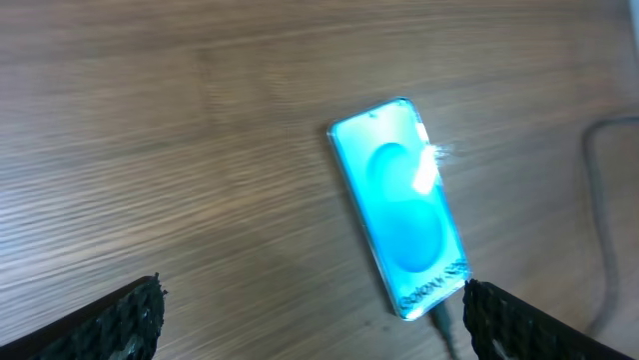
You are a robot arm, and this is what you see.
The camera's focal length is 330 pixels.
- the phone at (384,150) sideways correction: right 4 centimeters
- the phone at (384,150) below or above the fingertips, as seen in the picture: above
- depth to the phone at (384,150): 22 centimeters
